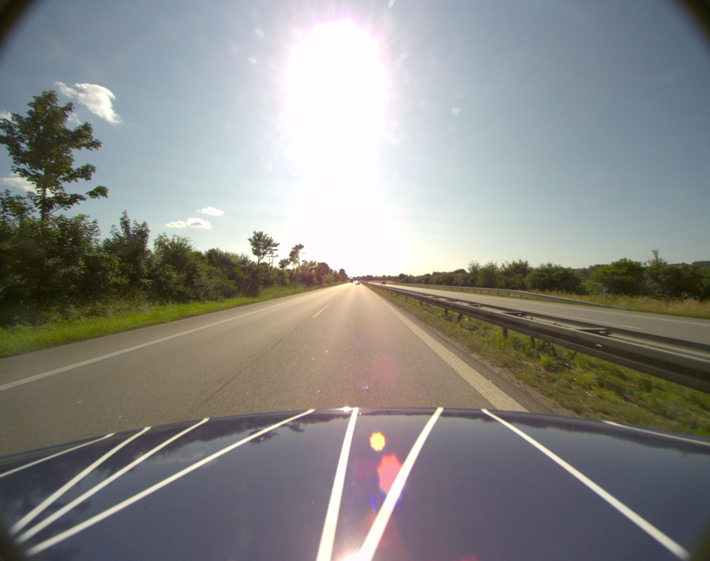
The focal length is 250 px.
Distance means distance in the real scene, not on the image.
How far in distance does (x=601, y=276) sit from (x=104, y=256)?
39.6 meters

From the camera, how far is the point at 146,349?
260 inches

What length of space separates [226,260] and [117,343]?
20442 millimetres

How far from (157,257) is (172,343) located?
12.5 m

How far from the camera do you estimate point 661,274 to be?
20.3 m

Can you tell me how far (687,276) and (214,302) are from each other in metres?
36.6

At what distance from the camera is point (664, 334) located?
7.94 m

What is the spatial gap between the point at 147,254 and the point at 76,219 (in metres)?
4.01

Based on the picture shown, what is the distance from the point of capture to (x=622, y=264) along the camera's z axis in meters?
24.1

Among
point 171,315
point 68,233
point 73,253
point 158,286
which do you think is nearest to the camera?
point 68,233

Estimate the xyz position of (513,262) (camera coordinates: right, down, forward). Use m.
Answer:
(27.71, -3.67, 43.93)

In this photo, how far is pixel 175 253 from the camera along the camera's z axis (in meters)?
19.0

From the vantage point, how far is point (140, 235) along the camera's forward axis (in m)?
14.6

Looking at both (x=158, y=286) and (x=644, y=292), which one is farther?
(x=644, y=292)

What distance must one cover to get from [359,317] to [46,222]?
1363 centimetres

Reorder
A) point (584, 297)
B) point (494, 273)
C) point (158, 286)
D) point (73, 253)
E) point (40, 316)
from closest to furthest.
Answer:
1. point (40, 316)
2. point (73, 253)
3. point (158, 286)
4. point (584, 297)
5. point (494, 273)

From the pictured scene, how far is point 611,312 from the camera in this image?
45.4ft

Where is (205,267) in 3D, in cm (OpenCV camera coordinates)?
(-1359, -143, 2253)

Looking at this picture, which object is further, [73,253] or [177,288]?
[177,288]

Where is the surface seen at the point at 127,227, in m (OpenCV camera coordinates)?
(-13.49, -3.28, 14.69)

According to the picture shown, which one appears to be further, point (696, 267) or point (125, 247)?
point (696, 267)

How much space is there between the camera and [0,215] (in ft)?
29.5

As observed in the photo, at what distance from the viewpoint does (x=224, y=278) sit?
77.5 feet
